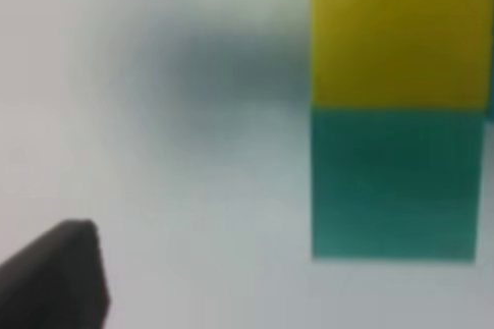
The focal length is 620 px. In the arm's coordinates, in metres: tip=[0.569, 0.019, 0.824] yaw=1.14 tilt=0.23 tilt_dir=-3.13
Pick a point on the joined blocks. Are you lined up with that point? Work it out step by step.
Joined blocks: at (402, 96)
Spot straight below the gripper: (340, 198)
Gap right in the image ~ 0.013 m
Gap up in the image ~ 0.025 m
Image right, in the arm's axes = (cos(yaw), sin(yaw)) = (cos(1.14), sin(1.14)) = (0.418, 0.909)
Image up, in the arm's axes = (-sin(yaw), cos(yaw)) = (-0.909, 0.418)
Move = gap right * image right + gap up * image up = 0.013 * (0.418, 0.909) + 0.025 * (-0.909, 0.418) = (-0.017, 0.022) m
Goal = tip + move = (0.569, 0.019) + (-0.017, 0.022) = (0.552, 0.041) m
Distance to move = sqrt((-0.017)**2 + 0.022**2) = 0.028 m
Lined up (within 0.02 m)? 0.028 >= 0.02, so no
